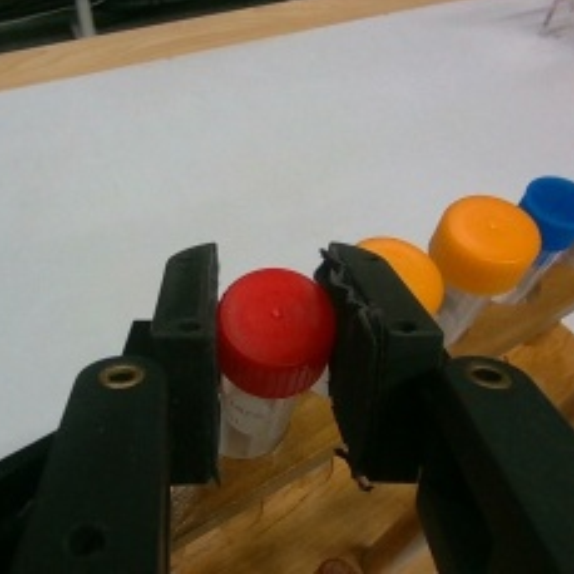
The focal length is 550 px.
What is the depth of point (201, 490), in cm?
10.8
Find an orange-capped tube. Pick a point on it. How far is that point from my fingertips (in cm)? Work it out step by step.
Where the fingertips would meet: pixel (267, 310), depth ≈ 11.4 cm
Orange-capped tube: pixel (485, 249), depth ≈ 11.3 cm
Ahead = object depth − fingertip depth = 11.3 − 11.4 = -0.1 cm
Right of the fingertips ≈ 4.5 cm
Down from the fingertips ≈ -1.3 cm
Distance = √(ahead² + right² + down²) = √((-0.1)² + 4.5² + (-1.3)²) = 4.7 cm
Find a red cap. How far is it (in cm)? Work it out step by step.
Location: (274, 309)
Edge pixels: (276, 269), (276, 397)
Span in pixels = 397 − 269 = 128 px
Real span ≈ 2.2 cm
Distance = focal length × real span / span in pixels = 550 × 2.2 / 128 = 9.5 cm
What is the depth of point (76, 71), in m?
0.438
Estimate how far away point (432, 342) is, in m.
0.073
